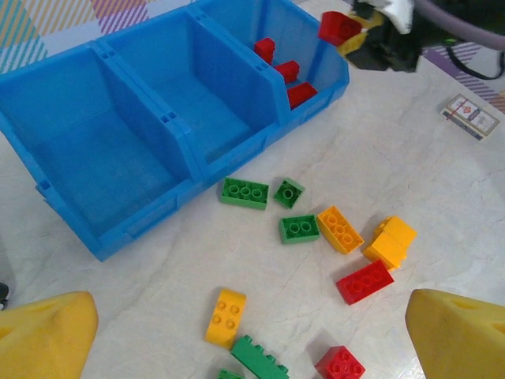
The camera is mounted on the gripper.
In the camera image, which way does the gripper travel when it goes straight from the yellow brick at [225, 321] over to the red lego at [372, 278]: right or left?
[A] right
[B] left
[A]
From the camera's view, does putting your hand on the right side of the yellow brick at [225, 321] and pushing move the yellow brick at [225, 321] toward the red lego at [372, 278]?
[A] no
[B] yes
[A]
